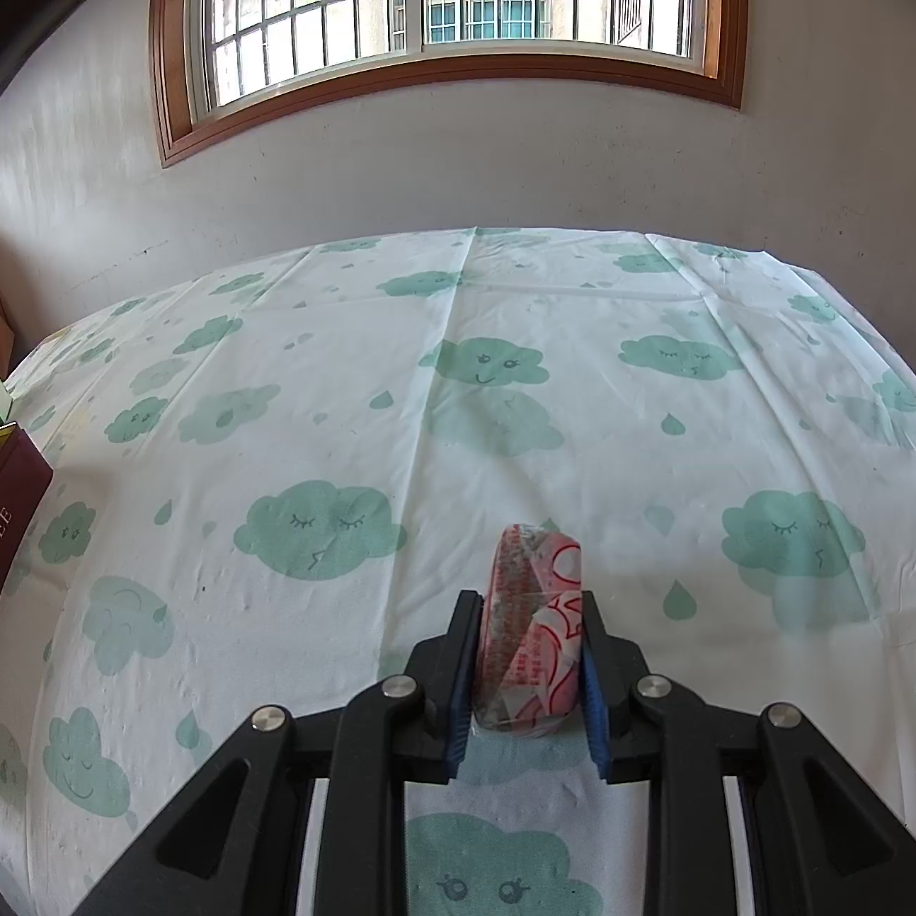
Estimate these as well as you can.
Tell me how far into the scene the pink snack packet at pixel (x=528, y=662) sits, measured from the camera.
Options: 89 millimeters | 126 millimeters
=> 89 millimeters
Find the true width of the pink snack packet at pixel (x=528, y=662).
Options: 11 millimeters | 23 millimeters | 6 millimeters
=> 23 millimeters
